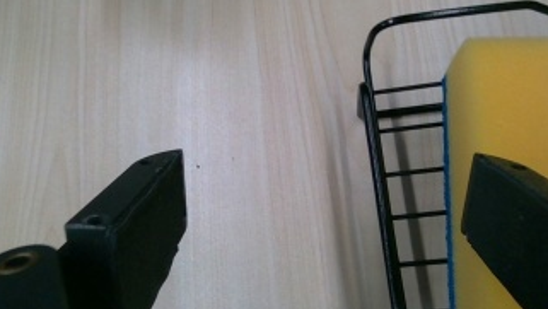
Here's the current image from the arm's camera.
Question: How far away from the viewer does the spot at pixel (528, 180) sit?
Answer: 2.9 inches

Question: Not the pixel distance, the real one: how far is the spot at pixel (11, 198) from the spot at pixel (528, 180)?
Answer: 9.6 inches

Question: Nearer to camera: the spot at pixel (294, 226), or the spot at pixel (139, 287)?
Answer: The spot at pixel (139, 287)

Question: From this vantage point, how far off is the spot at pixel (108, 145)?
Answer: 8.3 inches

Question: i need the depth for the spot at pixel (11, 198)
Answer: 8.4 inches

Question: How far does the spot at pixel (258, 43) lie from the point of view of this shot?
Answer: 8.2 inches

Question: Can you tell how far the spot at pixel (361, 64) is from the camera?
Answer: 7.7 inches

